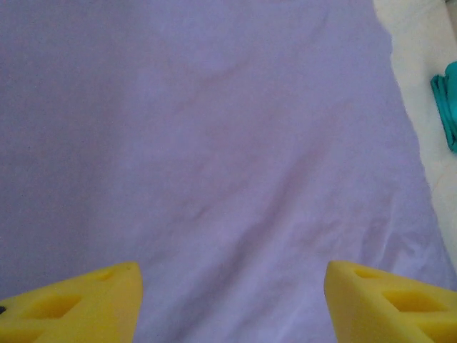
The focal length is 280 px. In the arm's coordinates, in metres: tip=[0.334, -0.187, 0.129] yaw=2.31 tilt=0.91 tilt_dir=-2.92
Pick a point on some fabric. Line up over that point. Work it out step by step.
Fabric: pixel (223, 144)
Where the gripper would land: (145, 268)
Gap right in the image ≈ 0.056 m
Gap up in the image ≈ 0.097 m
Image right, in the arm's axes = (cos(yaw), sin(yaw)) = (cos(2.31), sin(2.31)) = (-0.674, 0.739)
Image up, in the arm's axes = (-sin(yaw), cos(yaw)) = (-0.739, -0.674)
Move = gap right * image right + gap up * image up = 0.056 * (-0.674, 0.739) + 0.097 * (-0.739, -0.674) = (-0.109, -0.024) m
Target = tip + move = (0.334, -0.187) + (-0.109, -0.024) = (0.225, -0.211) m
Distance to move = sqrt((-0.109)^2 + (-0.024)^2) = 0.112 m
Lined up before the move (within 0.02 m)? 0.112 >= 0.02, so no
